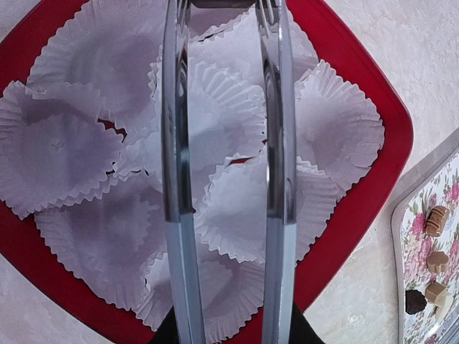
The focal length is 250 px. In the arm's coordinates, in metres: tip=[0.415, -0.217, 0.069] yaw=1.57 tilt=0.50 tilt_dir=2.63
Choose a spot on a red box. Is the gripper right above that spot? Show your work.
Red box: at (23, 246)
Spot straight below the gripper: (208, 253)
Error right in the image ≈ -0.094 m
Error up in the image ≈ 0.020 m
Image right, in the arm's axes = (cos(yaw), sin(yaw)) = (cos(1.57), sin(1.57)) = (0.001, 1.000)
Image up, in the arm's axes = (-sin(yaw), cos(yaw)) = (-1.000, 0.001)
Move = error right × image right + error up × image up = -0.094 × (0.001, 1.000) + 0.020 × (-1.000, 0.001) = (-0.020, -0.094) m
Goal = tip + move = (0.415, -0.217) + (-0.020, -0.094) = (0.395, -0.311) m
Distance to move = √((-0.020)² + (-0.094)²) = 0.096 m
Lined up (within 0.02 m)? 0.096 ≥ 0.02, so no
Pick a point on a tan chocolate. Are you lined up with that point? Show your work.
Tan chocolate: at (439, 215)
Spot straight below the gripper: (208, 253)
Error right in the image ≈ 0.225 m
Error up in the image ≈ 0.000 m
Image right, in the arm's axes = (cos(yaw), sin(yaw)) = (cos(1.57), sin(1.57)) = (0.001, 1.000)
Image up, in the arm's axes = (-sin(yaw), cos(yaw)) = (-1.000, 0.001)
Move = error right × image right + error up × image up = 0.225 × (0.001, 1.000) + 0.000 × (-1.000, 0.001) = (0.000, 0.225) m
Goal = tip + move = (0.415, -0.217) + (0.000, 0.225) = (0.415, 0.008) m
Distance to move = √(0.000² + 0.225²) = 0.225 m
Lined up (within 0.02 m)? 0.225 ≥ 0.02, so no
